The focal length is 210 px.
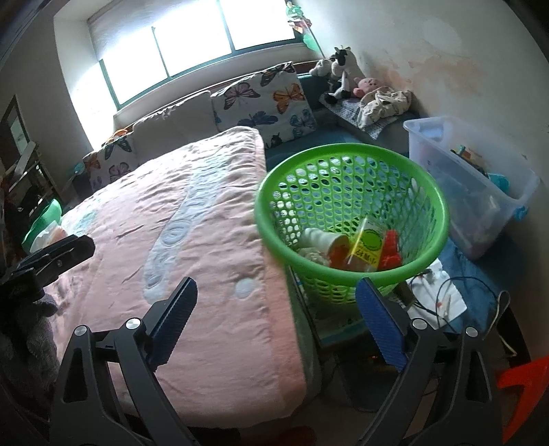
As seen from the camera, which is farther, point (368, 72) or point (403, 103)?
point (368, 72)

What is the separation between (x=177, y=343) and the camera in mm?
169

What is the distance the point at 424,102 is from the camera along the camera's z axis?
652mm

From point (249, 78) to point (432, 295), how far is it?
1326 millimetres

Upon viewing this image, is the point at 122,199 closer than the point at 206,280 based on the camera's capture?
No

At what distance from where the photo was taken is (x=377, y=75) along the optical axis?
88.2 centimetres

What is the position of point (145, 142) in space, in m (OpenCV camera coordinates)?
(-0.833, -0.500, 1.096)

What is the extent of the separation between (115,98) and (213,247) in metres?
2.448

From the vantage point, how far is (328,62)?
1049mm

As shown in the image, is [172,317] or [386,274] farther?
[386,274]

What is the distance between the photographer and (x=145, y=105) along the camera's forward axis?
1539mm

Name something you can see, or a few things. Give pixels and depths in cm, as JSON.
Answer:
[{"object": "green basket", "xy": [429, 192], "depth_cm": 24.8}, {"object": "little white bottle", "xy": [317, 237], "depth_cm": 37.3}]

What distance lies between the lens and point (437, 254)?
0.172 meters

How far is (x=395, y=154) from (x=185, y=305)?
0.359 meters

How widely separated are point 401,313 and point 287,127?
4.056 feet

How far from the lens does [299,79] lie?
112.6 cm

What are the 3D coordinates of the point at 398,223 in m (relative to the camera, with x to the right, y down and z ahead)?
(0.227, 0.004, 0.347)

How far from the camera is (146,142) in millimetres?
1094
